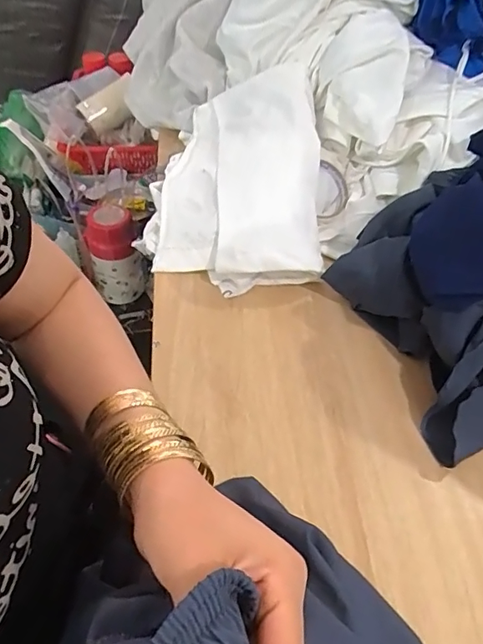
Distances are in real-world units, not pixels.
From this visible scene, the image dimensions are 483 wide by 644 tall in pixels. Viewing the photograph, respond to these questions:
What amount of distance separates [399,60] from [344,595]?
1.884 feet

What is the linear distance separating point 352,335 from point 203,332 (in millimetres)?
171

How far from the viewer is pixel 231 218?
0.577 metres

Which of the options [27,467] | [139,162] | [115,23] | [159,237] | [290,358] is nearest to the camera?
[27,467]

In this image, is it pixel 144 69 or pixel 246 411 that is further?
pixel 144 69

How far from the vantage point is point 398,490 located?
43.2 centimetres

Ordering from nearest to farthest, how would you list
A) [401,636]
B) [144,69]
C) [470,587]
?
1. [401,636]
2. [470,587]
3. [144,69]

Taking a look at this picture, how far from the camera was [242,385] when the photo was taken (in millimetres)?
501

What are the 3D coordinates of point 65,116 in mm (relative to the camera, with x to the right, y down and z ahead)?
(-443, -517, 1211)

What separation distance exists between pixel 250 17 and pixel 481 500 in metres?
0.737

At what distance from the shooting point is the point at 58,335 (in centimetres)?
32.9

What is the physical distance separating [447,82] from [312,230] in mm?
259

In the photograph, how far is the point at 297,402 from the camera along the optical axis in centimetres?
48.6

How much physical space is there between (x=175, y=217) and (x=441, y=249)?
31.2cm

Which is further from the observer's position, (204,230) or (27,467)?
(204,230)

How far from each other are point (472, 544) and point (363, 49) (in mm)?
577

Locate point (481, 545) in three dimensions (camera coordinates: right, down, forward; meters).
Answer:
(0.202, 0.188, 0.404)

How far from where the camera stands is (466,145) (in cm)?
58.7

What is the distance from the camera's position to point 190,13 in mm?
796

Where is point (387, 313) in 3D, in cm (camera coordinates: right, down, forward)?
(16.1, -1.0, 53.1)

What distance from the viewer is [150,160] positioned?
1.190m

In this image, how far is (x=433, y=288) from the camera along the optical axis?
453 mm
